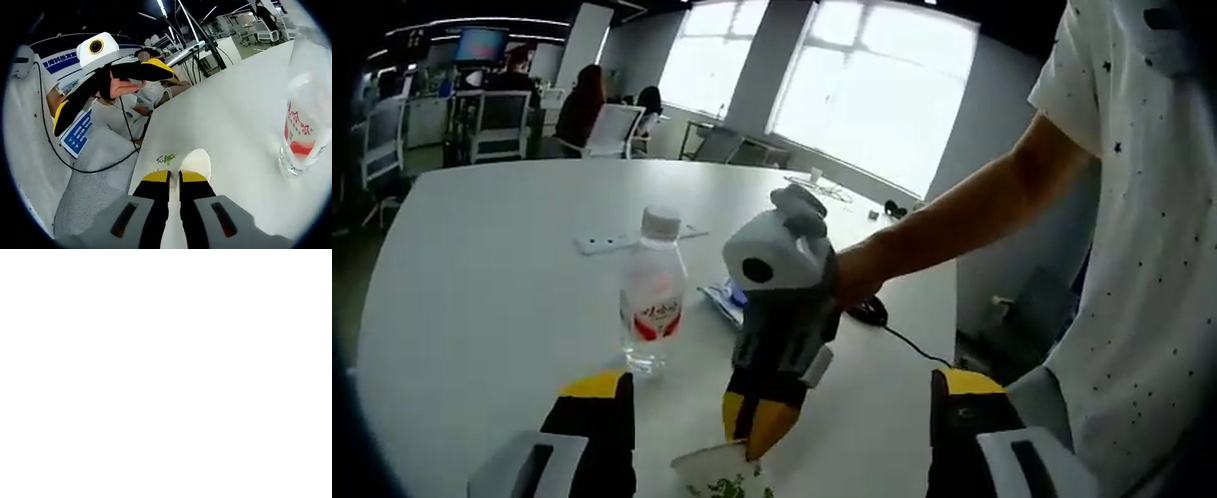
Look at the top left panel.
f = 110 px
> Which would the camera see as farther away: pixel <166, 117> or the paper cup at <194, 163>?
The farther one is pixel <166, 117>.
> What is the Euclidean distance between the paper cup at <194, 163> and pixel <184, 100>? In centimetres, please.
Around 32 cm, point to point.
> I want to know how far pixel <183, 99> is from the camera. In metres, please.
Estimated at 0.42 m.
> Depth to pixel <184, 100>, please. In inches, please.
I'd say 16 in.
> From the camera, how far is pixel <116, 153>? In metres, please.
It's roughly 0.29 m from the lens.
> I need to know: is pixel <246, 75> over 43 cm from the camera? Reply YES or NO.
NO
